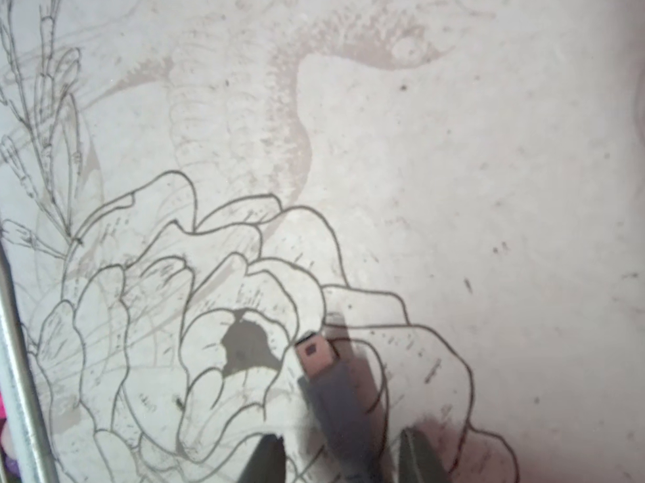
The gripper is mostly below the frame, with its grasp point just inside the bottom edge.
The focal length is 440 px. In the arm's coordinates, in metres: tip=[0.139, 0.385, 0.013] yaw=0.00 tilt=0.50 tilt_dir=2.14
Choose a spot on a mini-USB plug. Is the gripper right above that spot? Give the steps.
Mini-USB plug: pixel (324, 375)
Spot straight below the gripper: (347, 453)
Error right in the picture ≈ -0.005 m
Error up in the picture ≈ 0.016 m
Picture right, in the arm's axes = (cos(yaw), sin(yaw)) = (cos(0.00), sin(0.00)) = (1.000, 0.000)
Picture up, in the arm's axes = (-sin(yaw), cos(yaw)) = (0.000, 1.000)
Move = error right * picture right + error up * picture up = -0.005 * (1.000, 0.000) + 0.016 * (0.000, 1.000) = (-0.005, 0.016) m
Target = tip + move = (0.139, 0.385) + (-0.005, 0.016) = (0.134, 0.401) m
Length of the move = sqrt((-0.005)^2 + 0.016^2) = 0.017 m
Lined up (within 0.02 m)? 0.017 < 0.02, so yes
